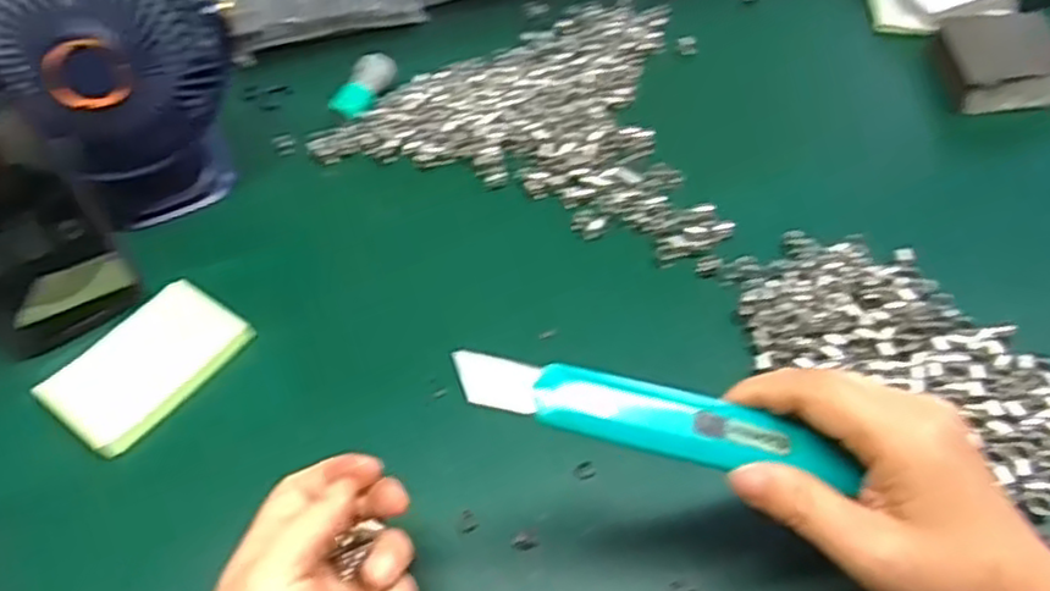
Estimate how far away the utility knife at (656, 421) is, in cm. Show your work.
Opposite edges: (454, 368), (863, 471)
Real size across the line of sight ≈ 15.3 cm
Apparent size = √((863 - 454)² + (471 - 368)²) = 422 px
Focal length ≈ 810 px
Depth = focal length × real size / apparent size = 810 × 15.3 / 422 = 29.4 cm
